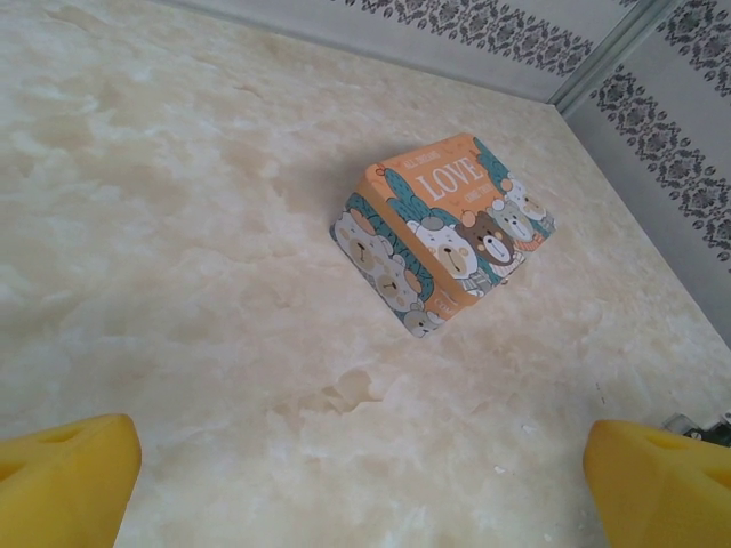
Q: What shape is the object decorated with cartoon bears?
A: A rectangular box
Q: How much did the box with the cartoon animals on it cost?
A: The photo doesn't show what it cost, so I can't tell.
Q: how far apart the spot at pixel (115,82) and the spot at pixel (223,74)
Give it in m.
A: Around 0.10 meters, point to point.
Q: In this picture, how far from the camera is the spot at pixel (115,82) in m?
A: It's roughly 0.37 meters from the lens.
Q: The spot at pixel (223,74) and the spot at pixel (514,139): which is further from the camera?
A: the spot at pixel (514,139)
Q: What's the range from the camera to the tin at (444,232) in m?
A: Its depth is about 0.34 meters.
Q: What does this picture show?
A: An orange box with cartoon bears and the word LOVE sits on a marbled beige surface near patterned walls, with yellow gripper fingers at the lower corners.
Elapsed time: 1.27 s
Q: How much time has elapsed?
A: The elapsed time is 1.27 s.
